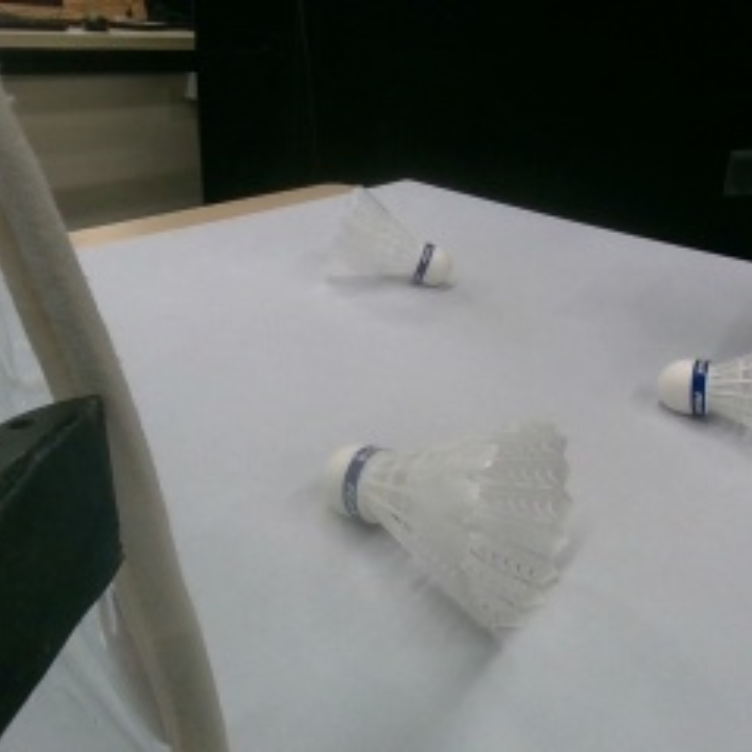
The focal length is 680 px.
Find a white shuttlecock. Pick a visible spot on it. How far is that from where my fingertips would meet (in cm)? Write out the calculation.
Where the fingertips would meet: pixel (428, 421), depth ≈ 11.4 cm
White shuttlecock: pixel (468, 499), depth ≈ 18.1 cm
Forward = object depth - fingertip depth = 18.1 - 11.4 = 6.7 cm
Right of the fingertips ≈ 1.7 cm
Down from the fingertips ≈ 2.5 cm
Total distance = √(forward² + right² + down²) = √(6.7² + 1.7² + 2.5²) = 7.4 cm
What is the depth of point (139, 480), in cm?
8.8
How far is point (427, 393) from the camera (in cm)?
32.6
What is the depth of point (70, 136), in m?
1.413
